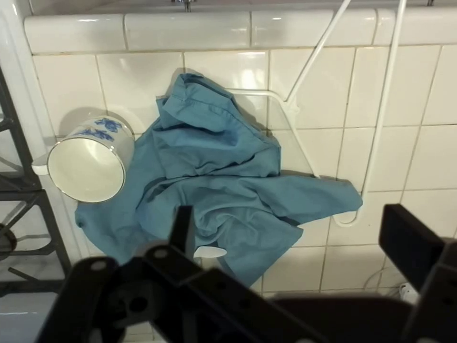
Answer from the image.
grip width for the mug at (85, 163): 11.3 cm
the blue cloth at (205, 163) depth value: 50.8 cm
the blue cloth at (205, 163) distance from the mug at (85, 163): 16.7 cm
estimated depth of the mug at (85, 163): 41.3 cm
